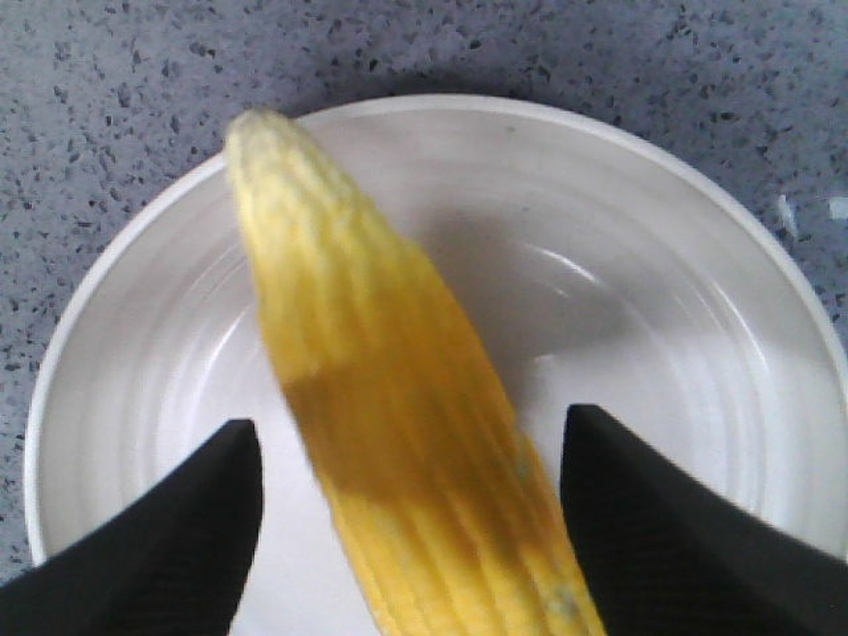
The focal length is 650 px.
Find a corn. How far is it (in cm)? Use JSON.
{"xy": [440, 493], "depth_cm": 11.7}
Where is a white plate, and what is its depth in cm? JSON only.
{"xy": [623, 288], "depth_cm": 16.1}
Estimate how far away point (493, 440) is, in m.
0.119
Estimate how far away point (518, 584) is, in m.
0.120
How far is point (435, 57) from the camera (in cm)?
16.3
